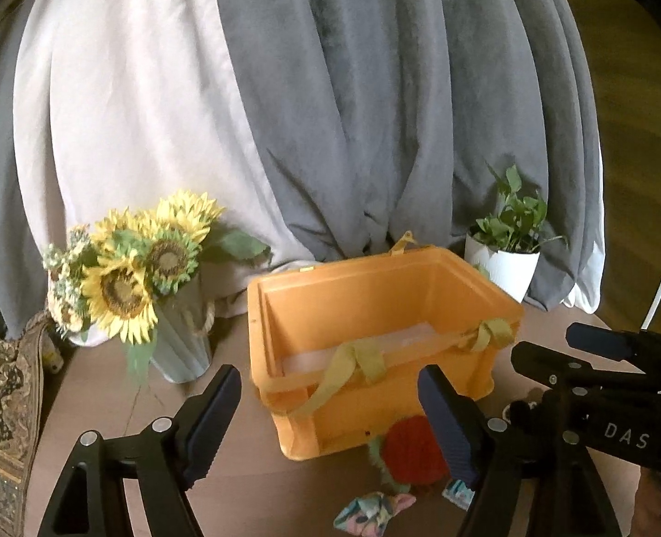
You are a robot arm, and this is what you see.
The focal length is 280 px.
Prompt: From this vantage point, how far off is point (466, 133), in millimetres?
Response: 445 millimetres

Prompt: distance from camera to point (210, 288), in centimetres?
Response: 48.7 centimetres

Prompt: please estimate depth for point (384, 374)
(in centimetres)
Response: 21.1 centimetres

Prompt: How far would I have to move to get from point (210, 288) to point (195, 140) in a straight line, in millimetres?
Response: 265 millimetres

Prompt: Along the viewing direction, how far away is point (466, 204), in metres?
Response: 0.529 metres

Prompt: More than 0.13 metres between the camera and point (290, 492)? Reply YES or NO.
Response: YES

